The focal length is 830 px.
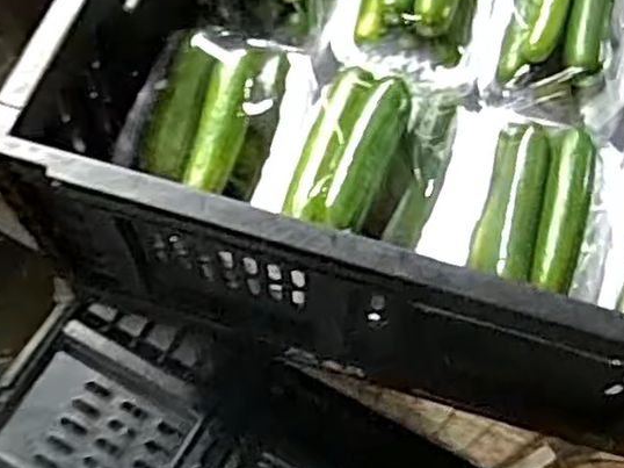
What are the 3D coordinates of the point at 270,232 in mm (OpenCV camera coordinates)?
(-19, -1, 422)

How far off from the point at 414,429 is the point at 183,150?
1.104 feet

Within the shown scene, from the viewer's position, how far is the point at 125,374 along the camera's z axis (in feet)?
2.55

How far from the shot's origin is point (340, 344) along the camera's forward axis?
0.57 metres

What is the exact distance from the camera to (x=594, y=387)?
0.51 metres

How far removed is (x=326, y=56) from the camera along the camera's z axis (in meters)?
0.63

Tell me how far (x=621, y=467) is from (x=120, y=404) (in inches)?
16.93

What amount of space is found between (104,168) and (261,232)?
0.09m

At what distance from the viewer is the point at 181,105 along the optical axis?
1.847 feet

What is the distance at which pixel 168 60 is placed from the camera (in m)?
0.59

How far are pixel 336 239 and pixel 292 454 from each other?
369 mm

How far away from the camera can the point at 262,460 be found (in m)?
0.73

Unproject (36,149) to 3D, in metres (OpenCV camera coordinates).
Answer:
(-0.139, -0.044, 0.440)

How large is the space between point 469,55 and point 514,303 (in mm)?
264

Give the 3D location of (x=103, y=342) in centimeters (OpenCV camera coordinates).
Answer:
(-18.5, 9.6, 78.2)

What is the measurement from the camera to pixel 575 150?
1.771ft

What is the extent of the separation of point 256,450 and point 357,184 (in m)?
0.31

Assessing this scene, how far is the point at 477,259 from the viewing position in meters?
0.52
